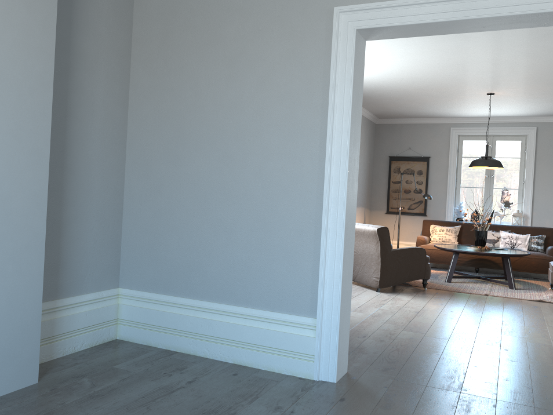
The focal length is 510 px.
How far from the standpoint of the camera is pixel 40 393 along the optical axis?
2.63m

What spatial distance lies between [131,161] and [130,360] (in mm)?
1368

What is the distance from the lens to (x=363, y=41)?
3.13 m

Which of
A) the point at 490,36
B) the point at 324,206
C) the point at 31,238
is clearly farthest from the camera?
the point at 490,36

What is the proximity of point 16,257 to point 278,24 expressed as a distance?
2020mm

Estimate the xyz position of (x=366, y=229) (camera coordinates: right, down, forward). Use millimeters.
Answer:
(1095, 273, 6295)

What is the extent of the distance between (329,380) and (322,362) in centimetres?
11

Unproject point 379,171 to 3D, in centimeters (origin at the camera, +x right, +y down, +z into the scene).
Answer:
(204, -72, 1020)

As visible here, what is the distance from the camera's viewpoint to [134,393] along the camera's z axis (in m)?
2.70

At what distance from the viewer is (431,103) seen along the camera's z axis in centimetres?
835

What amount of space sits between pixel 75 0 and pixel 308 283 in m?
2.27

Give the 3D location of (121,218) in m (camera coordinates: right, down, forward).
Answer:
(-1.11, 0.08, 3.69)

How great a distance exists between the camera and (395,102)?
841 centimetres

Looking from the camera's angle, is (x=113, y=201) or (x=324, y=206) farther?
(x=113, y=201)

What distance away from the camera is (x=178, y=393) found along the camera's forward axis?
273 centimetres

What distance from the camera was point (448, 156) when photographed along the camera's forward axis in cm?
966

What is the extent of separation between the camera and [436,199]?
9.75m

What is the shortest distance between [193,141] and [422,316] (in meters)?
2.90

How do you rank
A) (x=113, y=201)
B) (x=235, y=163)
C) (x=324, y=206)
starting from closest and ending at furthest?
(x=324, y=206), (x=235, y=163), (x=113, y=201)

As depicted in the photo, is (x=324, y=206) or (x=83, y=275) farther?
(x=83, y=275)

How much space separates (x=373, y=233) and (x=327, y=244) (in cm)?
326

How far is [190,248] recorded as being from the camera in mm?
3459

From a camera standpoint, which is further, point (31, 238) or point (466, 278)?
point (466, 278)
